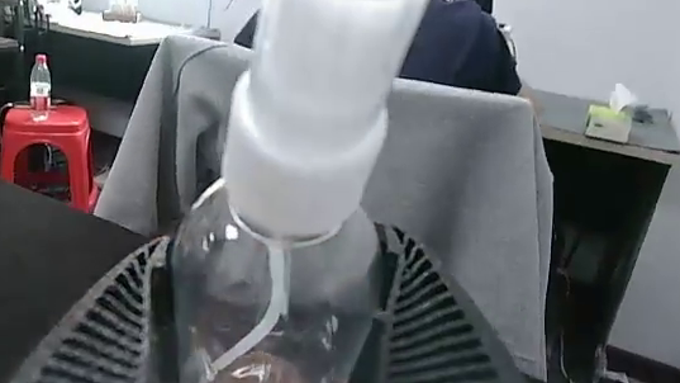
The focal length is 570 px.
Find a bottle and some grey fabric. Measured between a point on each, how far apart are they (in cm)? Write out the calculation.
Bottle: at (39, 76), depth ≈ 118.0 cm
Grey fabric: at (461, 178), depth ≈ 48.1 cm
Gap in the image plane ≈ 66.9 cm
Depth gap = 118.0 − 48.1 = 69.9 cm
Straight-line distance = √(gap in the image plane² + depth gap²) = √(66.9² + 69.9²) = 96.8 cm
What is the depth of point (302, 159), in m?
0.085
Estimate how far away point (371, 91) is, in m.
0.079
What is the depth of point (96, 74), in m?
1.290
